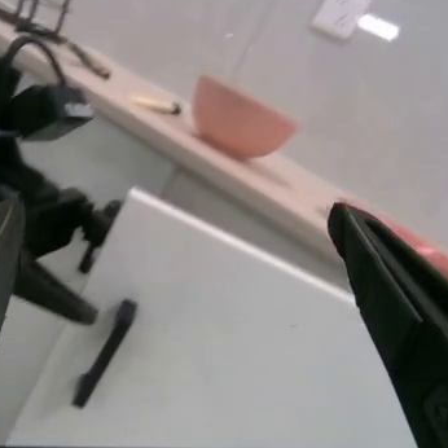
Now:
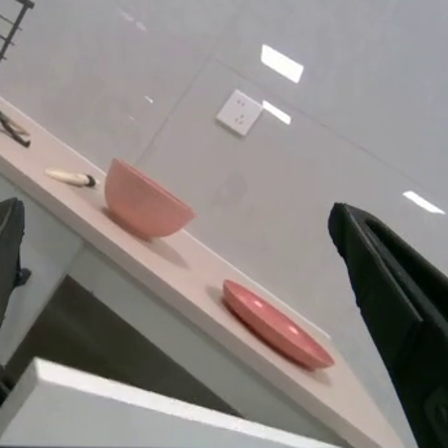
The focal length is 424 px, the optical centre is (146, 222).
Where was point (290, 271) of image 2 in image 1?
[410, 190]
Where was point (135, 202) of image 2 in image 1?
[228, 119]
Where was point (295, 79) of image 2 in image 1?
out of view
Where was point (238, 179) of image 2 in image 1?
[342, 91]
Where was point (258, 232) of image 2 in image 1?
[368, 149]
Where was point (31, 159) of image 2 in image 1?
[114, 89]
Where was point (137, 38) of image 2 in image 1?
out of view
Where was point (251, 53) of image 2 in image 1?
out of view
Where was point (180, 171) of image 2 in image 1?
[273, 91]
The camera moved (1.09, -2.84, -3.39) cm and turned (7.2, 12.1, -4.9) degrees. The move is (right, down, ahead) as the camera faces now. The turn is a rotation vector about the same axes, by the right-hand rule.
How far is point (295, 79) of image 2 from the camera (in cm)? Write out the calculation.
Same point in image 1: out of view, so can't triangulate
Depth ≈ 101.0 cm
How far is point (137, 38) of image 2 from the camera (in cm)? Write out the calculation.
Same point in image 1: out of view, so can't triangulate
Depth ≈ 111.9 cm
